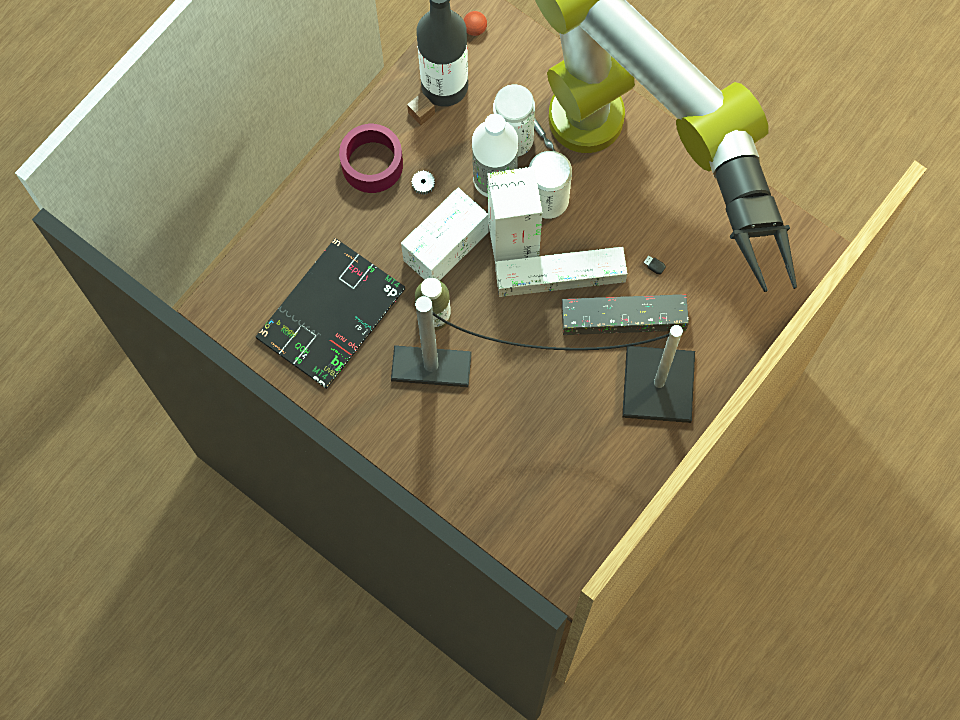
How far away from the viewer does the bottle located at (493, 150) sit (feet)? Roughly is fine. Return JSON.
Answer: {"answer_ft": 9}
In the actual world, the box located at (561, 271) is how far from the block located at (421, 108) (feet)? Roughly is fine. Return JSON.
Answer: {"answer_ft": 1}
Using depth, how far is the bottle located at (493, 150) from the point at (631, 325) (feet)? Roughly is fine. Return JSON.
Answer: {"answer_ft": 1}
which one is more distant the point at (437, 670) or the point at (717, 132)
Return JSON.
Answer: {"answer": "point at (437, 670)"}
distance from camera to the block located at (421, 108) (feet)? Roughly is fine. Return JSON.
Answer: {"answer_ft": 9}
